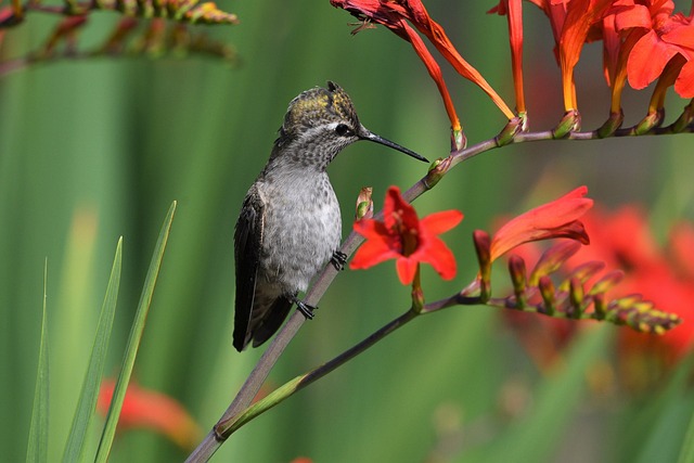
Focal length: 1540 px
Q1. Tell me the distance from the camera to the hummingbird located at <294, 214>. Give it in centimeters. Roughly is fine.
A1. around 55 centimetres

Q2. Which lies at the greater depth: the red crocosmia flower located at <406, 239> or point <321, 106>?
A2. point <321, 106>

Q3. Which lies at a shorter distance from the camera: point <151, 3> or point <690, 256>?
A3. point <151, 3>

